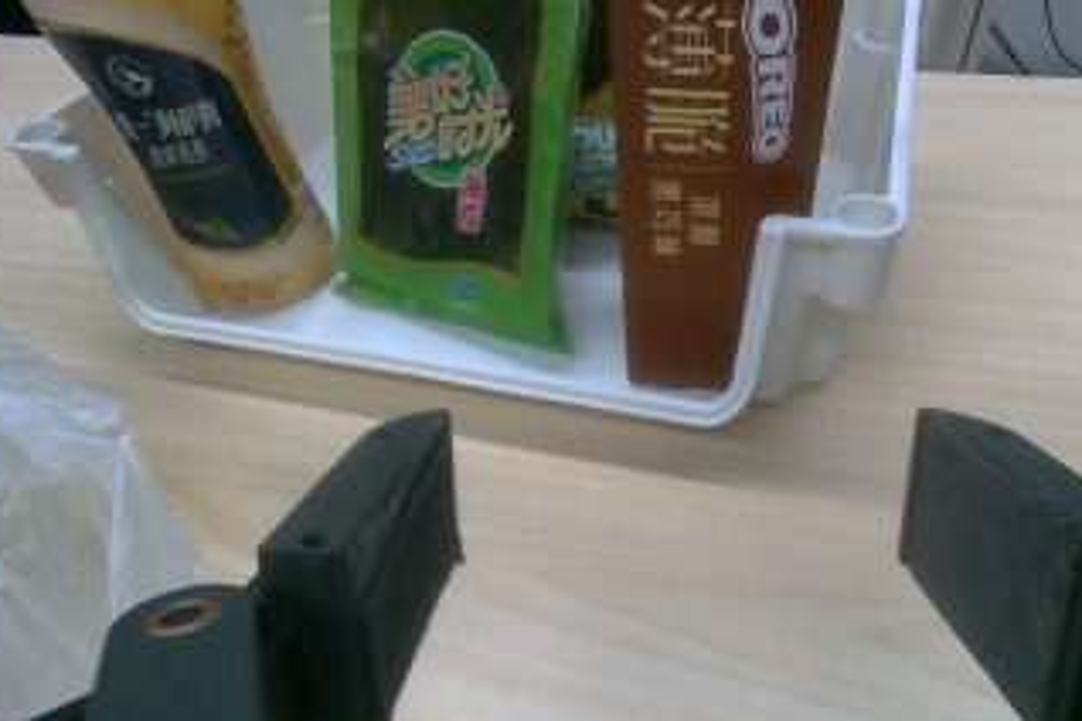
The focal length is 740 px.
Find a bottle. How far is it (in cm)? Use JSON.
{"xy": [158, 52], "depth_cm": 23.0}
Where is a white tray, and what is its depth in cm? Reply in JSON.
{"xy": [825, 253], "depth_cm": 18.9}
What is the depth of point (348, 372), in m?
0.279
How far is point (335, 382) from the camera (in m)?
0.276
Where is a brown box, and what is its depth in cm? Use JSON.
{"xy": [719, 62], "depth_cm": 17.6}
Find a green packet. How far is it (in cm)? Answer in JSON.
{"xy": [457, 73], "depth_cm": 24.8}
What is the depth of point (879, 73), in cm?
30.7
